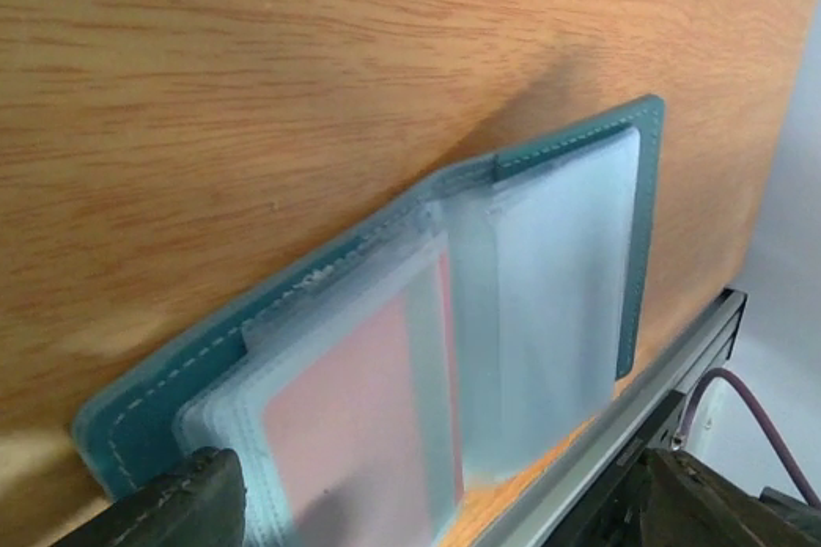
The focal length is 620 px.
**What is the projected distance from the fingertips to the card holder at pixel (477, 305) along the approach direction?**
About 5.6 centimeters, forward only.

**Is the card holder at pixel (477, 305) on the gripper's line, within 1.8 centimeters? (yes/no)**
yes

